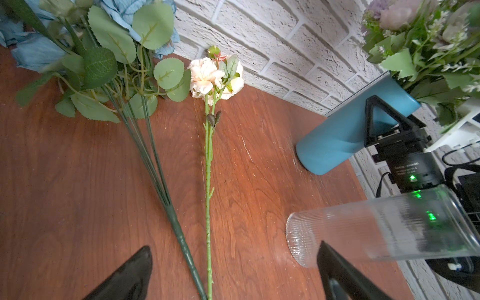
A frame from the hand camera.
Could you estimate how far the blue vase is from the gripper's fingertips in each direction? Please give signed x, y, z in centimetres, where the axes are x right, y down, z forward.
[21.5, -7.1, 26.0]
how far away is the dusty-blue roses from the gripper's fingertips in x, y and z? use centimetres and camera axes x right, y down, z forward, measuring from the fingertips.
[-11.6, -12.4, 5.0]
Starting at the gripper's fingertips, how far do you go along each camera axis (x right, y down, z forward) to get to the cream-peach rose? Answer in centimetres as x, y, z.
[-3.3, -17.4, 19.0]
